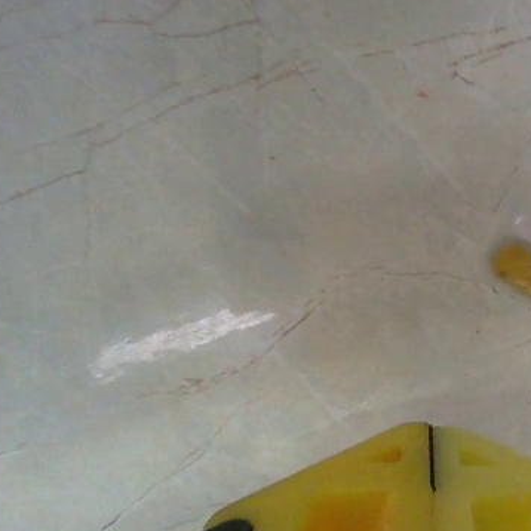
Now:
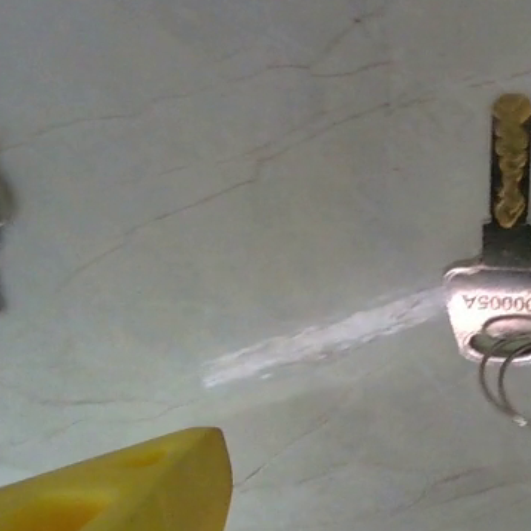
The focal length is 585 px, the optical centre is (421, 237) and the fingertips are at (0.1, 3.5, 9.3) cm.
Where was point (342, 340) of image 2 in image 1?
[214, 363]
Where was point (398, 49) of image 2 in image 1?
[269, 4]
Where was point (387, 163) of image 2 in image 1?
[260, 151]
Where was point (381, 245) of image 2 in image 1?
[256, 250]
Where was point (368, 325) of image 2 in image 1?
[245, 345]
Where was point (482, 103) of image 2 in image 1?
[378, 77]
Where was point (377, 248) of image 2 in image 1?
[250, 254]
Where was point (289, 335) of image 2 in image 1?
[148, 360]
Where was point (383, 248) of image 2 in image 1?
[258, 254]
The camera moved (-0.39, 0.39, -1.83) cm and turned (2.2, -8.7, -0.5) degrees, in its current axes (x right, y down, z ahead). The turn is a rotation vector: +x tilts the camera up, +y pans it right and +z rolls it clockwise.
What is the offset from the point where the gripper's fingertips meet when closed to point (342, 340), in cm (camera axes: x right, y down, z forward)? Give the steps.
Same point in image 1: (214, 363)
Lens distortion: small
Corrected for the turn = (214, 363) rotated by (-2.2, 8.7, 0.5) degrees = (307, 380)
Parallax in y = 380 - 340 = 40 px
Pixels from centre = 380 - 237 = 143 px
Depth = (focal length * move down - pixels from centre * move ahead) / parallax = (585 * 0.39 - 143 * (-1.83)) / 40 = (228.15 - (-261.69)) / 40 = 489.84 / 40 = 12.2 cm
Right of the camera = (x - centre x) * depth / focal length = (342 - 421) * 12.2 / 585 = -1.6 cm
Down from the camera = (y - centre y) * depth / focal length = (340 - 237) * 12.2 / 585 = 2.1 cm
Offset = (right, down, depth) - fingertips = (-1.6, 2.1, 12.2) - (0.1, 3.5, 9.3) = (-1.7, -1.4, 2.9) cm
Is that point where the fingertips would close? no
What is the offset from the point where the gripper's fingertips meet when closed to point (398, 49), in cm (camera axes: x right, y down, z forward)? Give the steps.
Same point in image 1: (269, 4)
Lens distortion: small
Corrected for the turn = (269, 4) rotated by (-2.2, 8.7, 0.5) degrees = (364, 35)
Parallax in x = 364 - 398 = -34 px
Pixels from centre = 364 - 421 = -57 px
Depth = (focal length * move right - pixels from centre * move ahead) / parallax = (585 * (-0.39) - (-57) * (-1.83)) / (-34) = (-228.15 - 104.31) / (-34) = -332.46 / (-34) = 9.8 cm
Right of the camera = (x - centre x) * depth / focal length = (398 - 421) * 9.8 / 585 = -0.4 cm
Down from the camera = (y - centre y) * depth / focal length = (49 - 237) * 9.8 / 585 = -3.1 cm
Offset = (right, down, depth) - fingertips = (-0.4, -3.1, 9.8) - (0.1, 3.5, 9.3) = (-0.5, -6.6, 0.5) cm
Is that point where the fingertips would close? no
